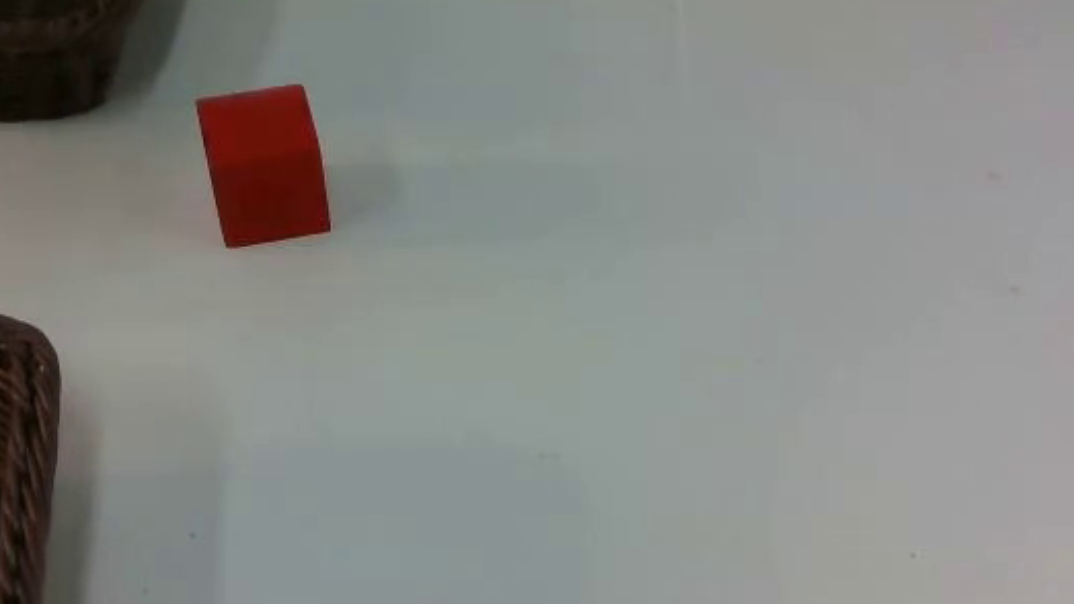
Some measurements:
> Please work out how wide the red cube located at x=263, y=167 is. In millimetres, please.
Roughly 48 millimetres.
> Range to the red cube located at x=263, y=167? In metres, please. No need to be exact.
Roughly 0.53 metres.
